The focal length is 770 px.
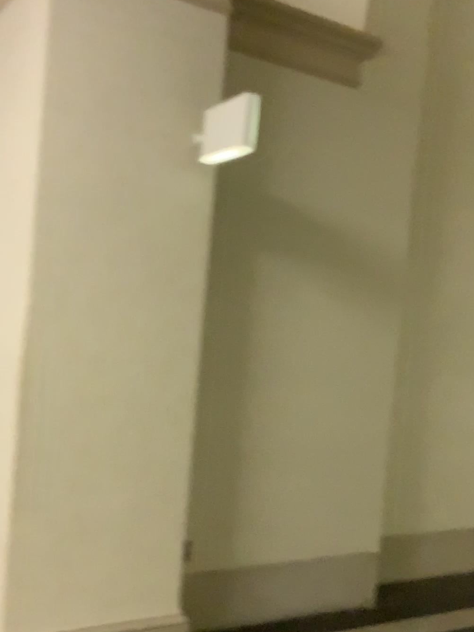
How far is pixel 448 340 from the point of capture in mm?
4954

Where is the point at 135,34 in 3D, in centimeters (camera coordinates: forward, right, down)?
(307, -40, -110)

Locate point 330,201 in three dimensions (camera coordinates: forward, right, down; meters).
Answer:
(4.04, 0.49, -0.59)

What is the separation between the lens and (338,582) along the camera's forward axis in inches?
163

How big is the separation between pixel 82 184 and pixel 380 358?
208 cm

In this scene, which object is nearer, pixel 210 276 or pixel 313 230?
pixel 210 276

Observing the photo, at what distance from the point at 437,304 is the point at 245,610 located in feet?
7.42

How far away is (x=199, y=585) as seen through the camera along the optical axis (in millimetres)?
3699

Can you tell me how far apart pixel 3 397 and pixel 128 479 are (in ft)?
1.96

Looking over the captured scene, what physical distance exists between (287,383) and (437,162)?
1.91 meters

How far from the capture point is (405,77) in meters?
4.34

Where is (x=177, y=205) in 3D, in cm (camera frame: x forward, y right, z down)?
(320, -24, -46)

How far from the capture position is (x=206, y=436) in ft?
12.1

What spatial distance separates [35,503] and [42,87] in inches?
61.5

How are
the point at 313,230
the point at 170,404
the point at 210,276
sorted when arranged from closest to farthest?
the point at 170,404 < the point at 210,276 < the point at 313,230

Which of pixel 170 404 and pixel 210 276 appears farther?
pixel 210 276

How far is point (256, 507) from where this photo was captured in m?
3.86

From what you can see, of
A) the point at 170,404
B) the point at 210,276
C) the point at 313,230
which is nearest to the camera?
the point at 170,404

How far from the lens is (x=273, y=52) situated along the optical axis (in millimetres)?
3806

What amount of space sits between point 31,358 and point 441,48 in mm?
3502

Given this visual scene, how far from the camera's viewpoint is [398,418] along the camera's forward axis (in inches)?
186

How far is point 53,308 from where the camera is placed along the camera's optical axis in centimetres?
293
